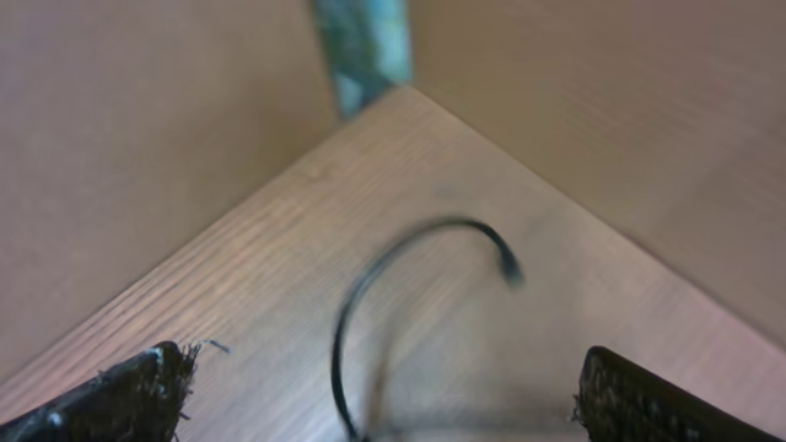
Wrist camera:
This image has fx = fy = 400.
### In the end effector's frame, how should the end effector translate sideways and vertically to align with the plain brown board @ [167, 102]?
The sideways and vertical offset from the gripper's axis to the plain brown board @ [167, 102] is 128 mm to the left and 38 mm up.

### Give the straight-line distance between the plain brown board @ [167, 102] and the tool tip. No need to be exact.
Measured at the fingertips, my distance to the plain brown board @ [167, 102] is 209 mm.

